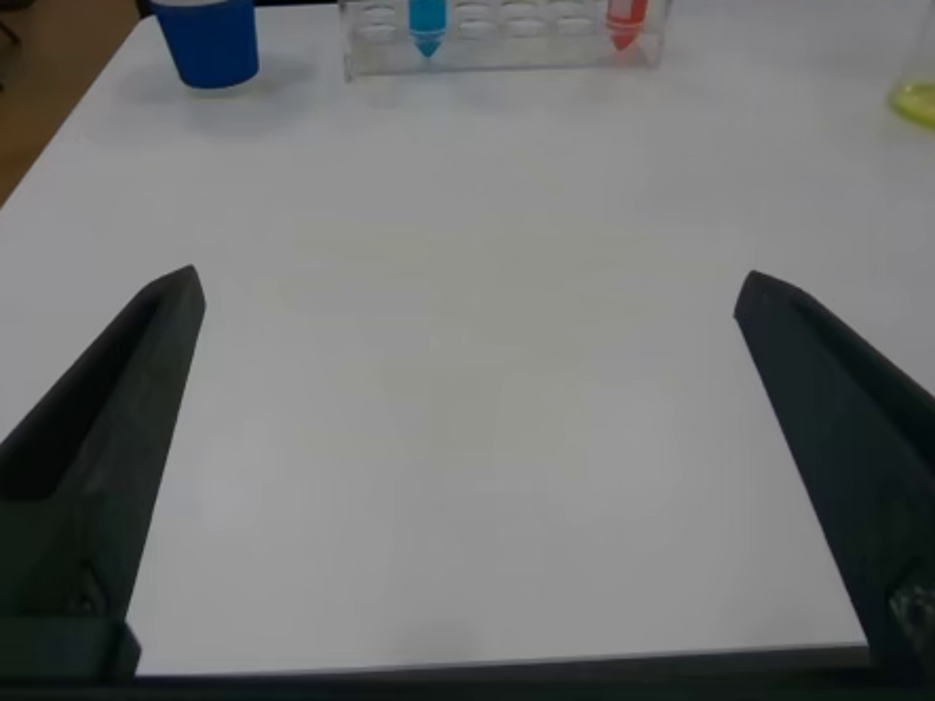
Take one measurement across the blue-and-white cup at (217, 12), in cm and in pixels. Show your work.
Actual span ≈ 6.3 cm
Endpoints: (156, 17), (251, 10)
Span in the image = sqrt((251 - 156)^2 + (17 - 10)^2) = 95 px
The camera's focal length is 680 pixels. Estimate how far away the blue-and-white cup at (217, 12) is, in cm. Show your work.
Depth = focal length * actual span / span in the image = 680 * 6.3 / 95 = 45.1 cm
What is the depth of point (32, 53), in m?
2.349
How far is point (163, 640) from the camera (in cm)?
21.3
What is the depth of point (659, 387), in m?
0.283
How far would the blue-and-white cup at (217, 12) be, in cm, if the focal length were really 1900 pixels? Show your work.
Depth = focal length * actual span / span in the image = 1900 * 6.3 / 95 = 126.0 cm
